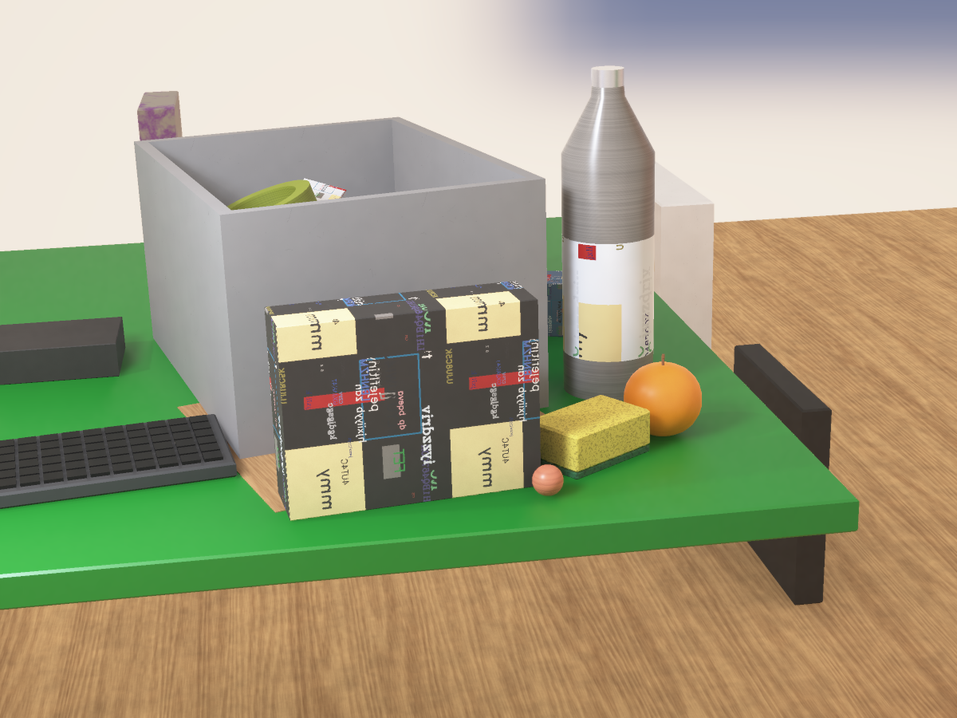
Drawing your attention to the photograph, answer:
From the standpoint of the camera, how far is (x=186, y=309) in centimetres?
149.1

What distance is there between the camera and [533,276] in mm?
1413

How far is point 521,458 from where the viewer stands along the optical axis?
49.74 inches

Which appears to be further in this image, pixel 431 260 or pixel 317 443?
pixel 431 260

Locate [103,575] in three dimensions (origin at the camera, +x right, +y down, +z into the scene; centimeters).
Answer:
(-28.3, 16.3, 115.7)

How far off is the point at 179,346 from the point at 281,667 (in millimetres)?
1461

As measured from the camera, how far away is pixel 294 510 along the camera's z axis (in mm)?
1221

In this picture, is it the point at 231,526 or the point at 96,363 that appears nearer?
the point at 231,526

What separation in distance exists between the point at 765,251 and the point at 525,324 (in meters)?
4.659

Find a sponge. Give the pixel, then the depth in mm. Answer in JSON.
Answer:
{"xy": [593, 435], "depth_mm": 1289}

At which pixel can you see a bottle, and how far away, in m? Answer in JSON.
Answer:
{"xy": [607, 243], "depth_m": 1.421}

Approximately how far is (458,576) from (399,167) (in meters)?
1.656

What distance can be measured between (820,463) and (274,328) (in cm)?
47.9

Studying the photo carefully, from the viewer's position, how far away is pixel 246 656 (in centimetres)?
293.6

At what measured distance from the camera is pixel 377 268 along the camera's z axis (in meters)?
1.352

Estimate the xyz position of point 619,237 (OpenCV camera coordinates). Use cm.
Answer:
(13.0, -11.3, 141.9)

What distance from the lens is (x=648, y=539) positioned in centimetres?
121.7

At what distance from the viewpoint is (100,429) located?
138.4 cm
